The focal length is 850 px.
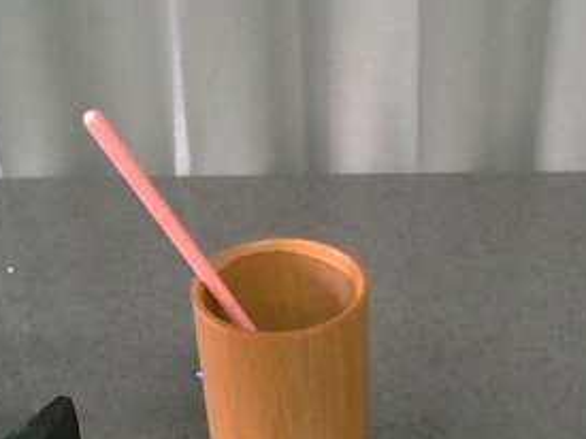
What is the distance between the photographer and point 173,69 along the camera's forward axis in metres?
0.73

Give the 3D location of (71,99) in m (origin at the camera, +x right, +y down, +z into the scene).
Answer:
(-0.195, -0.106, 0.764)

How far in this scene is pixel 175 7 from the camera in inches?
27.42

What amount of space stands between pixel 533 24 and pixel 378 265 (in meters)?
0.26

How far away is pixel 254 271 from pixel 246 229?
271mm

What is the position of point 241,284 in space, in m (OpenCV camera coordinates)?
(-0.024, 0.032, 0.414)

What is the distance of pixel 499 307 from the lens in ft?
1.89

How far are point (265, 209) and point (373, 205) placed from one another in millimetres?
91

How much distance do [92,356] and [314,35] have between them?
13.51 inches

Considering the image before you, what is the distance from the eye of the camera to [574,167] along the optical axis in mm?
771

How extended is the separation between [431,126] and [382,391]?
30.9cm

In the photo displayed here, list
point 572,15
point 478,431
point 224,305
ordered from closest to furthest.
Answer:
point 224,305, point 478,431, point 572,15

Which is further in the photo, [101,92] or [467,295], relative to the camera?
[101,92]

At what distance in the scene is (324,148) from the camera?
77.8 cm

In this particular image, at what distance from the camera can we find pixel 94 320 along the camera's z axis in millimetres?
582

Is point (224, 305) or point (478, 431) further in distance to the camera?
point (478, 431)

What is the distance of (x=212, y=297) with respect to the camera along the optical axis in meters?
0.39

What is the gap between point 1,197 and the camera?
743 millimetres

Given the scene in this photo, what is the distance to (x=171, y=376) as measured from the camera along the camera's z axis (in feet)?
1.73

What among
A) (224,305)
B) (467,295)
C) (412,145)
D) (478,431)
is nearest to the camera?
(224,305)

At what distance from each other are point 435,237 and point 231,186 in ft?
0.63

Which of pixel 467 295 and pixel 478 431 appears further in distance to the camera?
pixel 467 295

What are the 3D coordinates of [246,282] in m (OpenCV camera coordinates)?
(-0.022, 0.031, 0.415)
